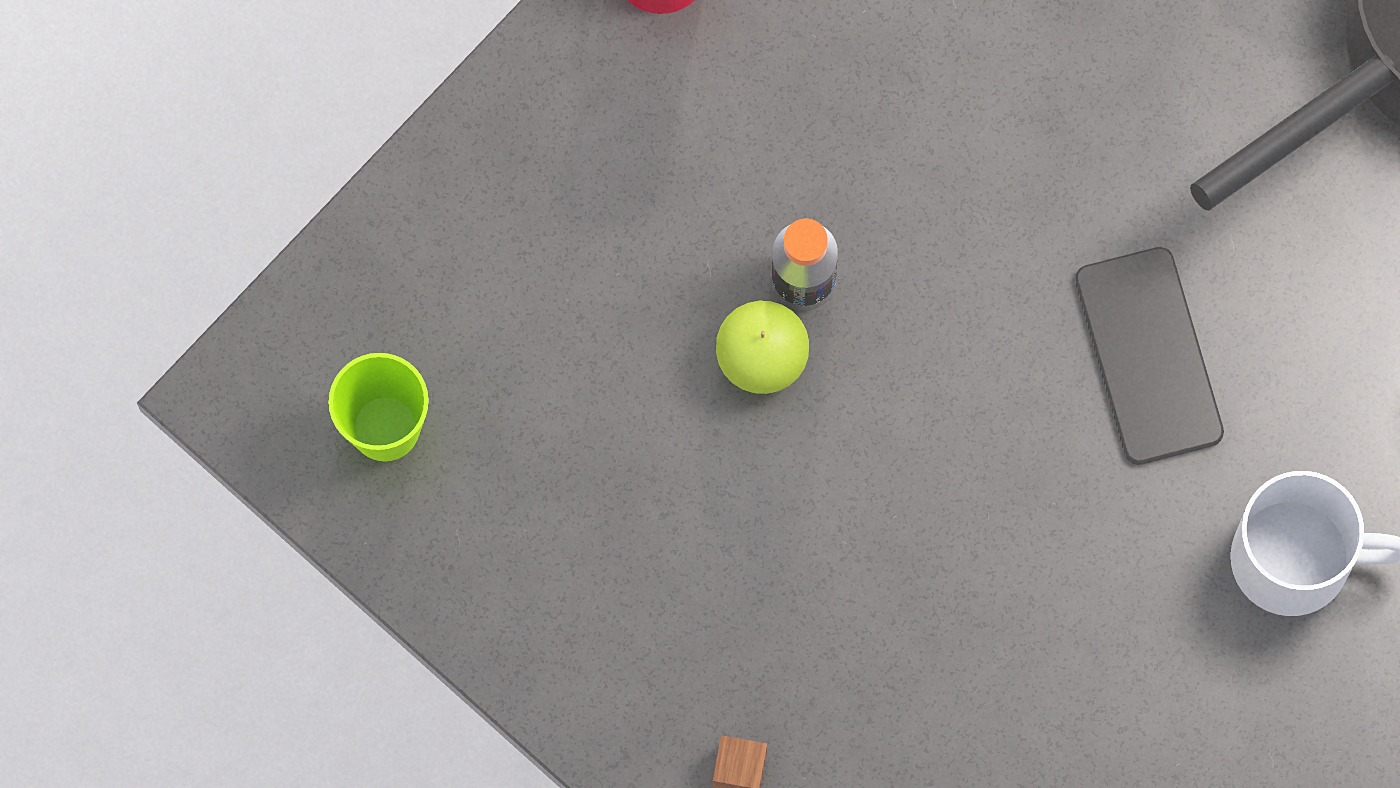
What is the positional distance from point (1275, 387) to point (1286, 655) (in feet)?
0.62

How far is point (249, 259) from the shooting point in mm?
4681

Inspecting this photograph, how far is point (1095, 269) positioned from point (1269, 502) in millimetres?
206

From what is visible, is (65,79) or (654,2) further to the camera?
(65,79)

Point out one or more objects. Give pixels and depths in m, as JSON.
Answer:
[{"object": "mug", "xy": [1302, 543], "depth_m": 3.816}, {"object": "cup", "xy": [379, 405], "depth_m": 3.842}]

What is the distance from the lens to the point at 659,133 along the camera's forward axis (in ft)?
12.77

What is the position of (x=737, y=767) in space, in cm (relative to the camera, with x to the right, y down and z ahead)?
(2.6, 25.4, 375.2)

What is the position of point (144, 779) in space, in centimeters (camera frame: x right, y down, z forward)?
(-46.1, 32.0, 457.5)

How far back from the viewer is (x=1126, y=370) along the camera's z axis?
3.84 m

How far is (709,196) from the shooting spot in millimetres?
3881

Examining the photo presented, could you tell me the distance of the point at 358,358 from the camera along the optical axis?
3773 millimetres

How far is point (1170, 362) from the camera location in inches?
151.28

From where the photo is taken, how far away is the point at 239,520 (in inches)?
182.17

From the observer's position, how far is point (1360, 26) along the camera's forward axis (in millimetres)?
3823

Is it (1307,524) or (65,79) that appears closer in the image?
(1307,524)

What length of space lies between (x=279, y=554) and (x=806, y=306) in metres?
0.90

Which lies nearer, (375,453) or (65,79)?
(375,453)

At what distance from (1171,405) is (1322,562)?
0.15 meters
